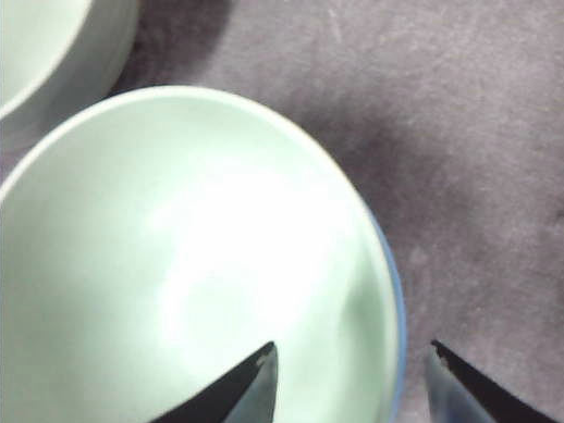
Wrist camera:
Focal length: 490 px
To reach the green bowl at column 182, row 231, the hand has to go left.
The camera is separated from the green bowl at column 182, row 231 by nineteen centimetres.
